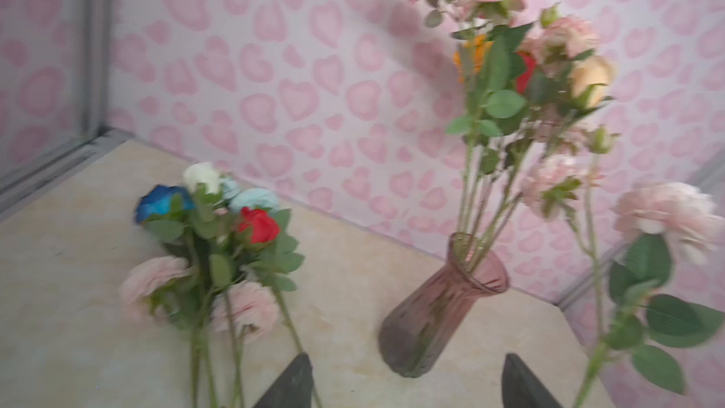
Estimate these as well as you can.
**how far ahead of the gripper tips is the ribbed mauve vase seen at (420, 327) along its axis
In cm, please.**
Around 24.5 cm forward.

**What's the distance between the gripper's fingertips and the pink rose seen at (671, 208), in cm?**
27.4 cm, roughly.

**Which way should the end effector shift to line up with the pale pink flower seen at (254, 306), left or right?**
Pretty sure it's left.

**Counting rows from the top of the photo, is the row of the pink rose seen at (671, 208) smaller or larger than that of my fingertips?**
The row number is smaller for the pink rose seen at (671, 208).

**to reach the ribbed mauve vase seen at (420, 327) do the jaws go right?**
Yes.

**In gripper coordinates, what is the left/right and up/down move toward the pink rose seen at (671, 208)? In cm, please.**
You'd move 22.5 cm right and 2.9 cm down.

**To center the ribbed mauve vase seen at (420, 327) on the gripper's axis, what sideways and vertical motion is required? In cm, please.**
You'd move 2.6 cm right and 25.7 cm down.

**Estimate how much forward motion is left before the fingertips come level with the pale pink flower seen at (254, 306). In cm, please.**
22.6 cm or so.

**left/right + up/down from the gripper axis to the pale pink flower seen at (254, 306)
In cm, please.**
It's 18.9 cm left and 19.8 cm down.

